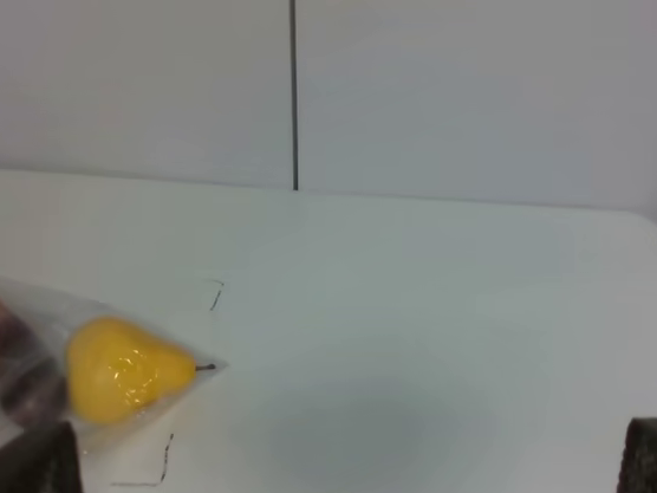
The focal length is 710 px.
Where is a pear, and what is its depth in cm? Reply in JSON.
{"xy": [124, 370], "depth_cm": 51.3}
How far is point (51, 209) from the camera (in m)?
0.754
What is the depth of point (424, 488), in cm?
48.8
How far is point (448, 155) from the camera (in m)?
0.727
